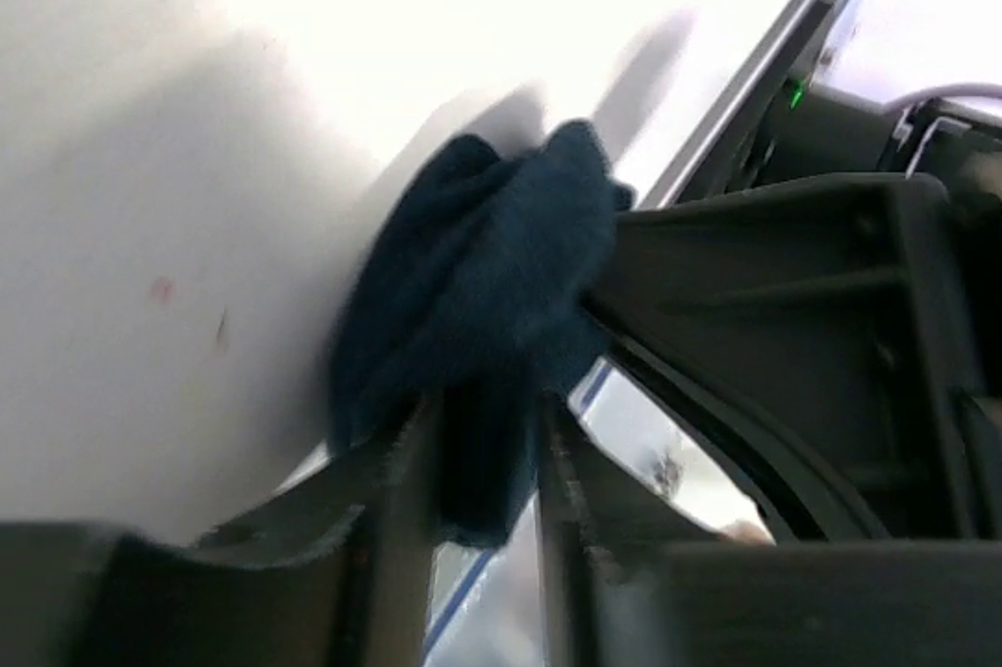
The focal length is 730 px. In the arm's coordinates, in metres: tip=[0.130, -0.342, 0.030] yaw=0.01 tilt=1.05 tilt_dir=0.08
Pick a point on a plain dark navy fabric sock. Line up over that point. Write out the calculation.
Plain dark navy fabric sock: at (493, 243)
Where the gripper would land: (488, 400)
Offset right in the picture: about 0.011 m
Offset up in the picture: about 0.032 m
Picture right, in the arm's axes = (cos(yaw), sin(yaw)) = (cos(0.01), sin(0.01)) = (1.000, 0.010)
Picture up, in the arm's axes = (-sin(yaw), cos(yaw)) = (-0.010, 1.000)
Move = offset right * picture right + offset up * picture up = 0.011 * (1.000, 0.010) + 0.032 * (-0.010, 1.000) = (0.011, 0.032) m
Target = tip + move = (0.130, -0.342) + (0.011, 0.032) = (0.141, -0.310) m
Length of the move = sqrt(0.011^2 + 0.032^2) = 0.034 m
Lined up to begin with (within 0.02 m)? 0.034 >= 0.02, so no
